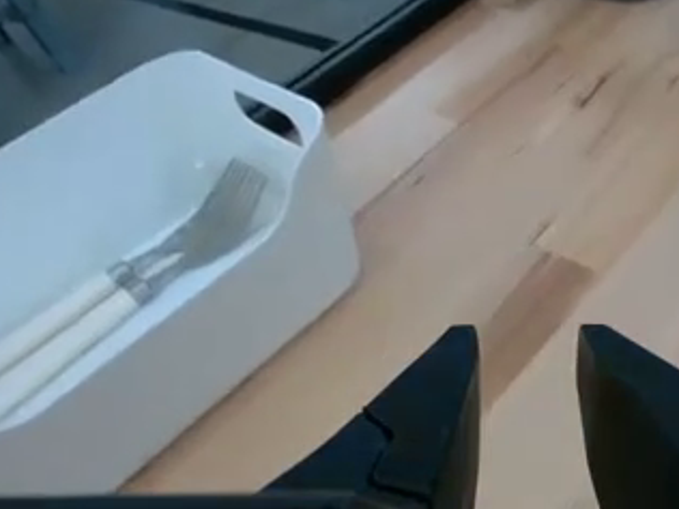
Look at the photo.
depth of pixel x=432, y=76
0.434 m
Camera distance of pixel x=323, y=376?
0.295 m
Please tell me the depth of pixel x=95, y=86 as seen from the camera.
2.632 m
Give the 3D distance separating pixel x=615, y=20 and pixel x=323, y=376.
0.292 m
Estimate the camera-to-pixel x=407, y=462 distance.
0.064 m
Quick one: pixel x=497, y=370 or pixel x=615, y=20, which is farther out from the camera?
Pixel x=615, y=20
